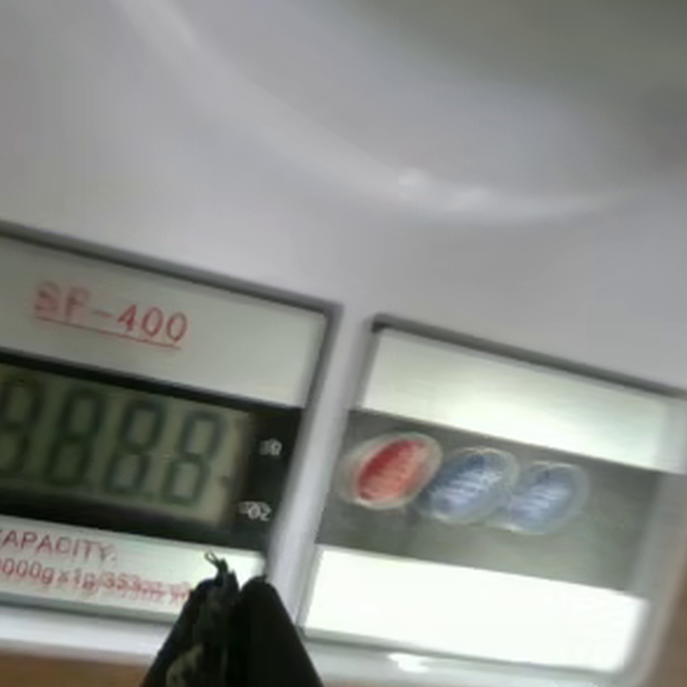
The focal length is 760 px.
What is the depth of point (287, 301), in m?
0.119
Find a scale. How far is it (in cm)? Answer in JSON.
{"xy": [209, 327], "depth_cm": 11.7}
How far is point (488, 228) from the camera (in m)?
0.126
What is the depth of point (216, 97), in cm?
10.8
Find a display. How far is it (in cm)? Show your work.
Location: (10, 430)
Endpoints: (63, 493), (84, 380)
Span in the image = √((84 − 63)² + (493 − 380)²) = 115 px
Real span ≈ 1.8 cm
Distance from the camera = focal length × real span ÷ span in the image = 760 × 1.8 ÷ 115 = 11.9 cm
